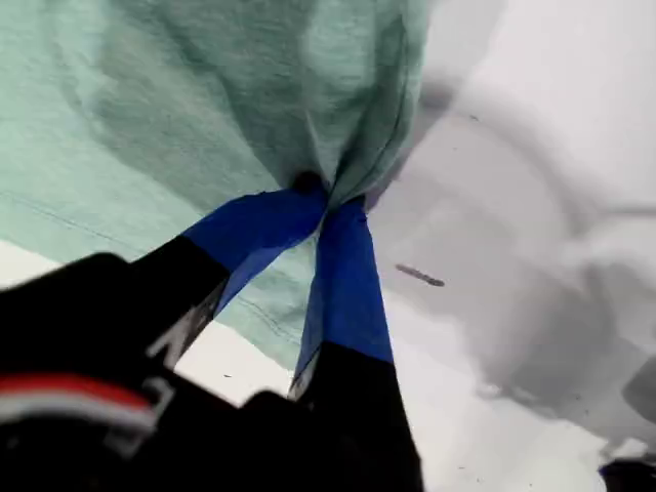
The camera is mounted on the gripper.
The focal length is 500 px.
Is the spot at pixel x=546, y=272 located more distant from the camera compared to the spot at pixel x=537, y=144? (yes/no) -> Yes
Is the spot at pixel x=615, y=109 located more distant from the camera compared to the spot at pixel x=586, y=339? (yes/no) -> No
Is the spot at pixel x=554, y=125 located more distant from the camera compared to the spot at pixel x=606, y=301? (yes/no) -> No
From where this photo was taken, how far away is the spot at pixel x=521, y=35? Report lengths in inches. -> 4.3 inches
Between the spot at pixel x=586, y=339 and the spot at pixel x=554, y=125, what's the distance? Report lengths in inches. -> 3.0 inches
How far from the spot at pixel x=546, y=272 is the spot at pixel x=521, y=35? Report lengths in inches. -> 2.7 inches
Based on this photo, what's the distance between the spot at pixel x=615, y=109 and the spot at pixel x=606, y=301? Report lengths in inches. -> 2.4 inches
